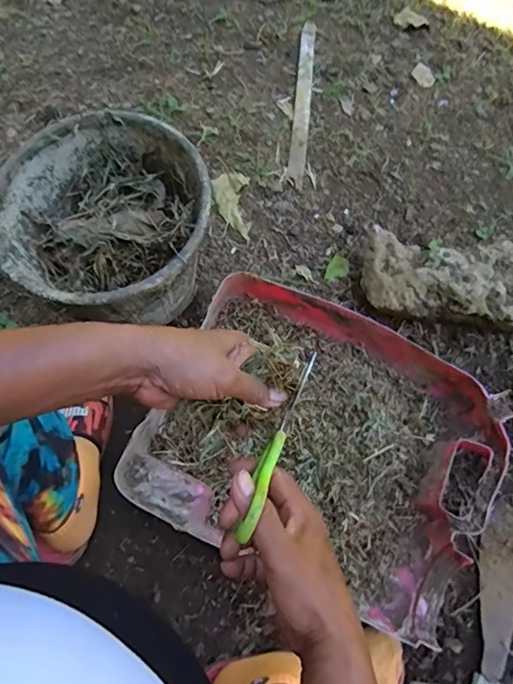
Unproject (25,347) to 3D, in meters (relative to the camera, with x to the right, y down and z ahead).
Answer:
(-0.147, 0.003, 0.312)

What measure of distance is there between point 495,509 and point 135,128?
27.69 inches

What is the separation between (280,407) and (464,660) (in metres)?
0.46

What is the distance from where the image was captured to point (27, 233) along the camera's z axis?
2.129 feet

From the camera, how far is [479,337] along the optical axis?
77.1 centimetres

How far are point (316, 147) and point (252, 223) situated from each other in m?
0.23

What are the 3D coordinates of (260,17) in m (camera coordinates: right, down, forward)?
(0.008, -0.730, 1.102)

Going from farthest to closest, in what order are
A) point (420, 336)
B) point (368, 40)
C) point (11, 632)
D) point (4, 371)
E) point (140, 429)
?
point (368, 40), point (420, 336), point (140, 429), point (4, 371), point (11, 632)

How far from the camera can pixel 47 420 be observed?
583 millimetres

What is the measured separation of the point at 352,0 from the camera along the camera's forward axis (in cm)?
113.9

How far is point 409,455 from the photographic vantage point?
2.179 ft

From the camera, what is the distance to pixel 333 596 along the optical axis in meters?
0.32

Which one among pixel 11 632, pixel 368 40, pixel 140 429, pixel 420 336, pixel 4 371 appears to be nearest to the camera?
pixel 11 632

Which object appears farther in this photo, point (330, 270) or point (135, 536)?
point (330, 270)

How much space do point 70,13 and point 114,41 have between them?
167 millimetres

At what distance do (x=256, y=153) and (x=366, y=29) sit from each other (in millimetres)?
480

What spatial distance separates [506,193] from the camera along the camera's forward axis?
0.91 meters

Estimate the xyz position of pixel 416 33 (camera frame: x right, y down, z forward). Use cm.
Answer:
(35.7, -68.9, 109.6)

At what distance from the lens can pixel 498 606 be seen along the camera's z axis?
61.6 cm

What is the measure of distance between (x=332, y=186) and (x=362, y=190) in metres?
0.05

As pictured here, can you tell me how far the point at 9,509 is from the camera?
0.40 metres

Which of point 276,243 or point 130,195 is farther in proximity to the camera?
point 276,243

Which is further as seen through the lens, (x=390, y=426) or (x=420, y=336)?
(x=420, y=336)
